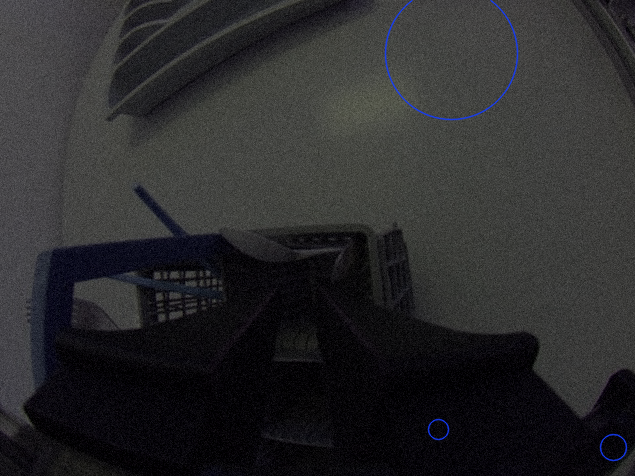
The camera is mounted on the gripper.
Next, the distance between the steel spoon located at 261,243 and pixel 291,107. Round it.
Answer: 19 cm
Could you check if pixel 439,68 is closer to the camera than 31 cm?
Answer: yes
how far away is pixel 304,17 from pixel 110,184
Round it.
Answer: 36 cm
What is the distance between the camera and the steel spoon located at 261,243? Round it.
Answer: 13 cm
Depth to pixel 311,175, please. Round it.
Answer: 25 cm
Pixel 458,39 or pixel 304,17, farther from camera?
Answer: pixel 304,17
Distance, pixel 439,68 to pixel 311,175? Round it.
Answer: 15 cm
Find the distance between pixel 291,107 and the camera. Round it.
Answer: 26 cm
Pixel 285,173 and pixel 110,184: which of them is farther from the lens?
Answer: pixel 110,184
